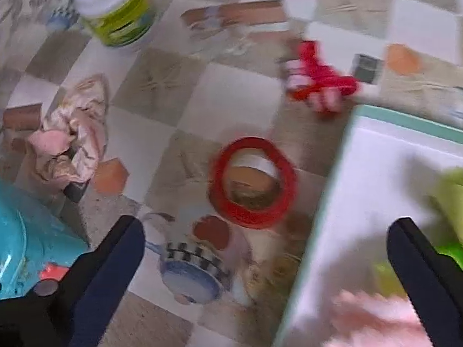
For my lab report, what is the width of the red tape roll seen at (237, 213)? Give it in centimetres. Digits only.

5.6

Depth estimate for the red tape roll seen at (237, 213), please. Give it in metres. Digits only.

0.199

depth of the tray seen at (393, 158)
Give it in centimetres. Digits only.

21.3

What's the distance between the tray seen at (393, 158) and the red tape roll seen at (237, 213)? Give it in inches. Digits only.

4.3

